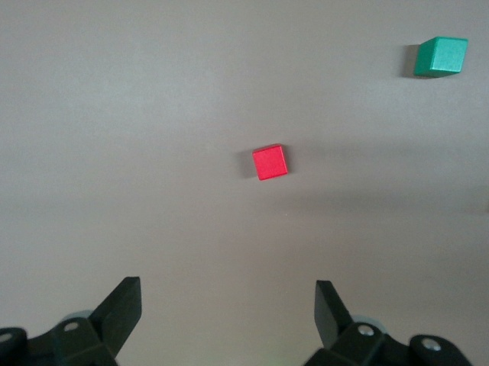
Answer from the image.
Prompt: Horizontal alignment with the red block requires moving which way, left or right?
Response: right

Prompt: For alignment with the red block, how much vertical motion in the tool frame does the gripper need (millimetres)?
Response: up by 80 mm

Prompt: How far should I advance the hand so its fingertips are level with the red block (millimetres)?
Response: approximately 338 mm

